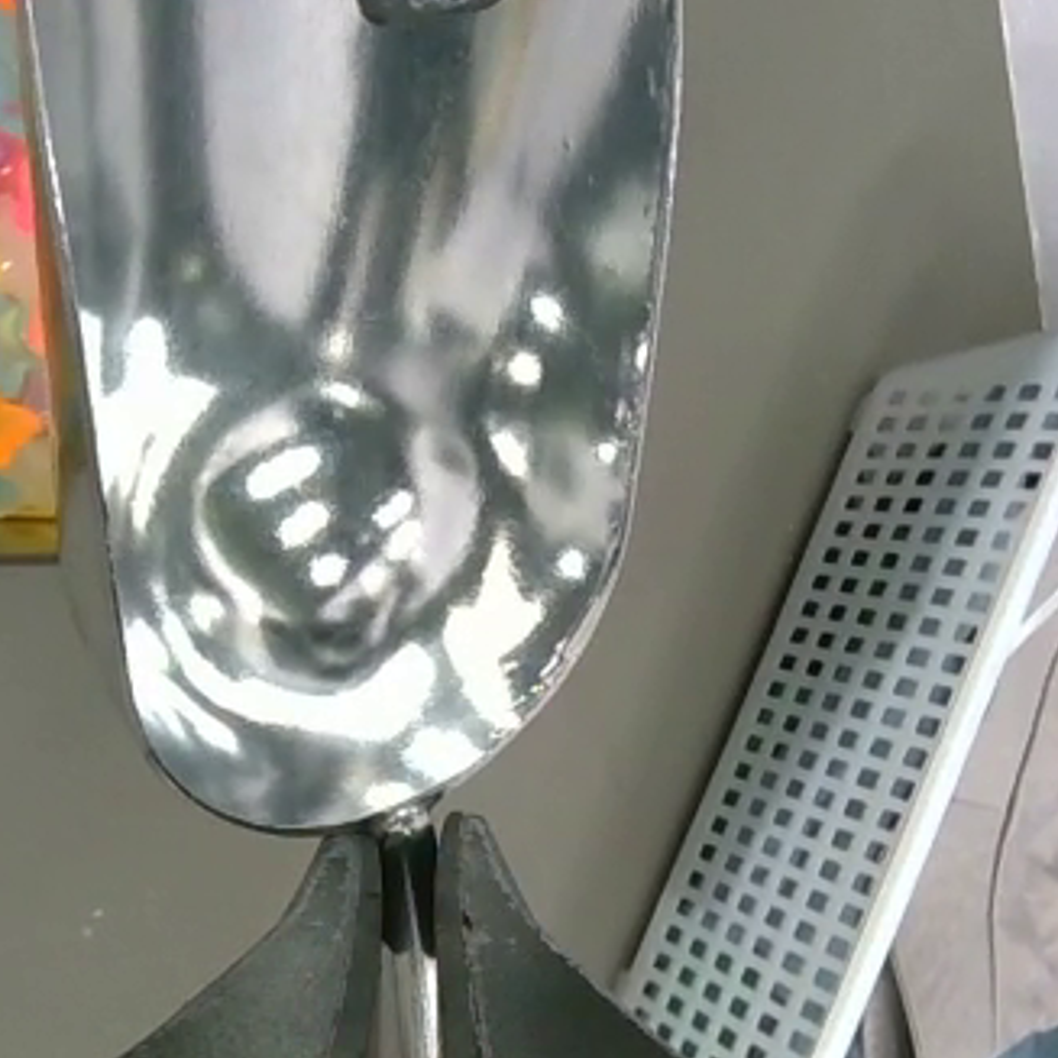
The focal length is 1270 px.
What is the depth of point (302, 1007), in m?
0.088
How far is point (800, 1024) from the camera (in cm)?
38.6
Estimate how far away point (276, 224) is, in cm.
10.9
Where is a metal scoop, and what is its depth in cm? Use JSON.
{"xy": [367, 121], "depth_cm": 10.9}
